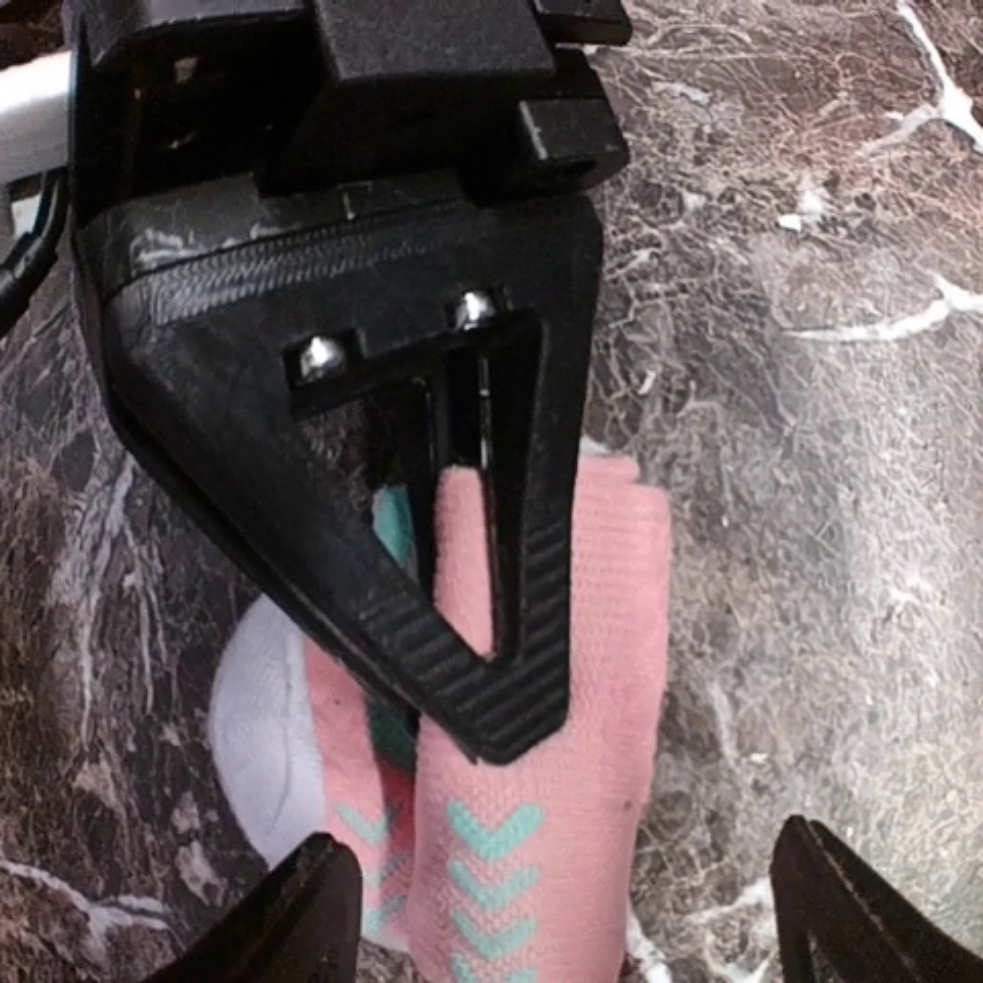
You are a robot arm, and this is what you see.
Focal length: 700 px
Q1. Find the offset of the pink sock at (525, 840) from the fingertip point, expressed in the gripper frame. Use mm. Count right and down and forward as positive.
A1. (-6, -4, +2)

